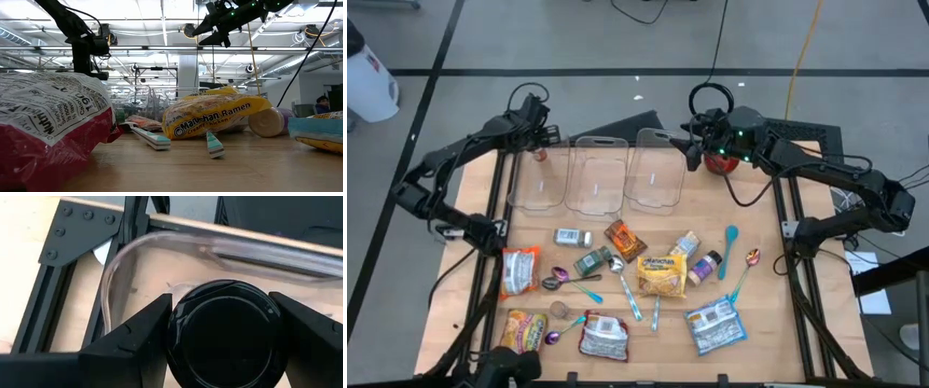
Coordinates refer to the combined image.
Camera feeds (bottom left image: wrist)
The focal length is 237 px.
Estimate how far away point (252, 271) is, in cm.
21.1
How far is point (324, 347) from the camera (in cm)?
6.4
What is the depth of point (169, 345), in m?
0.080
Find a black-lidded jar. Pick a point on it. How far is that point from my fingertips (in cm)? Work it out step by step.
Where the fingertips would meet: at (218, 300), depth ≈ 11.0 cm
Black-lidded jar: at (225, 333), depth ≈ 7.8 cm
Forward = object depth - fingertip depth = 7.8 - 11.0 = -3.2 cm
Right of the fingertips ≈ 0.0 cm
Down from the fingertips ≈ 0.6 cm
Distance = sqrt(forward^2 + right^2 + down^2) = sqrt((-3.2)^2 + 0.0^2 + 0.6^2) = 3.3 cm
